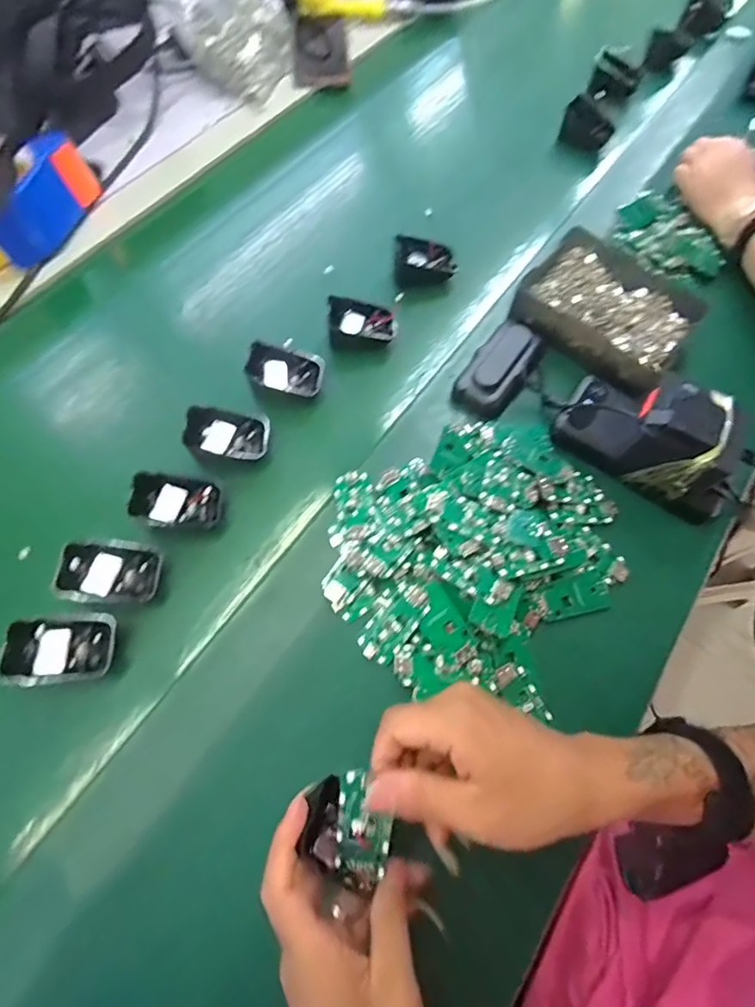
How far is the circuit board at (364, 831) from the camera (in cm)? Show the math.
Endpoints: (368, 772), (357, 892)
True size ≈ 6.7 cm
Size in the image = √((368 − 357)² + (892 − 772)²) = 121 px
Focal length ≈ 500 px
Distance from the camera = focal length × true size ÷ size in the image = 500 × 6.7 ÷ 121 = 27.7 cm
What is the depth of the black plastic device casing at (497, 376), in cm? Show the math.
Endpoints: (529, 328), (469, 413)
True size ≈ 10.0 cm
Size in the image = √((529 − 469)² + (413 − 328)²) = 104 px
Distance from the camera = focal length × true size ÷ size in the image = 500 × 10.0 ÷ 104 = 48.1 cm
